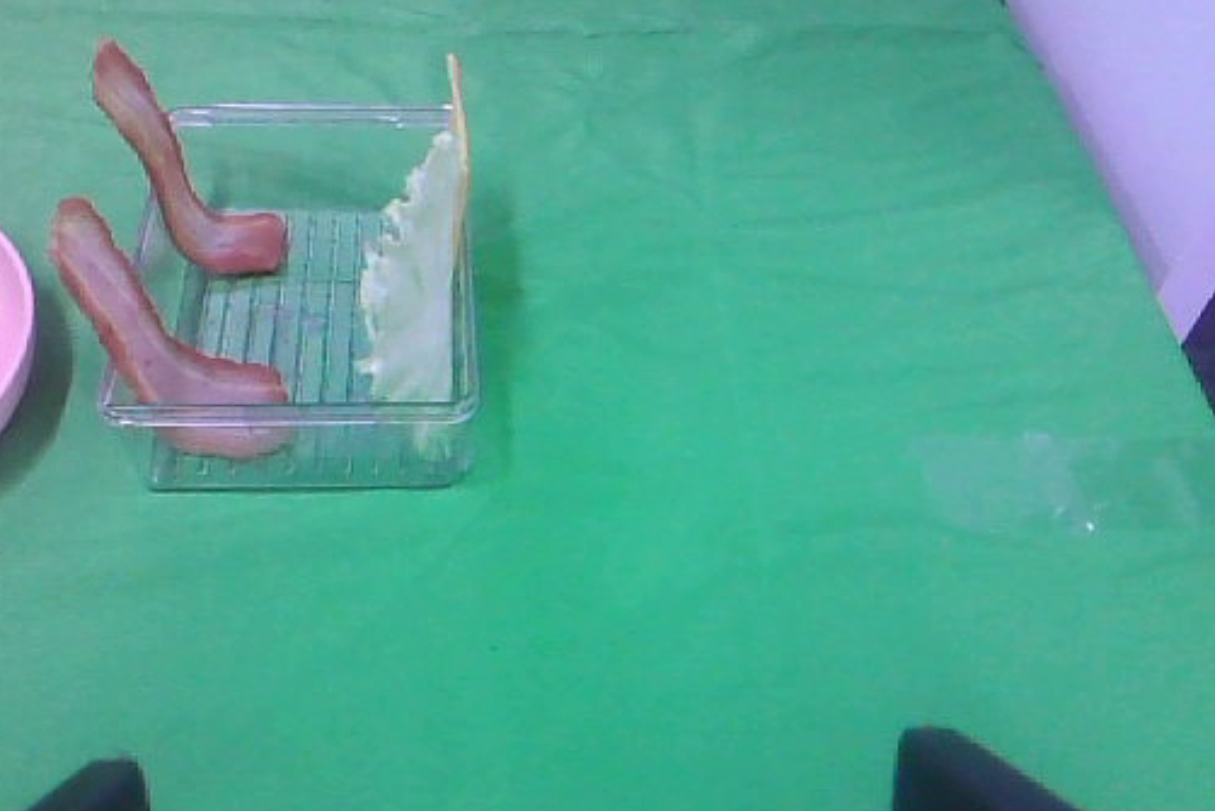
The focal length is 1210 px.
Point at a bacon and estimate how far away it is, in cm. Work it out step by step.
Pixel: (228, 243)
Edge pixels: (94, 89), (267, 273)
Apparent size = √((267 − 94)² + (273 − 89)²) = 253 px
Physical size ≈ 10.3 cm
Depth = focal length × physical size ÷ apparent size = 1210 × 10.3 ÷ 253 = 49.3 cm
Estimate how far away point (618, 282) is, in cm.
54.4
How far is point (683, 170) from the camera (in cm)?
59.8
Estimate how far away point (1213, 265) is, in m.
0.589
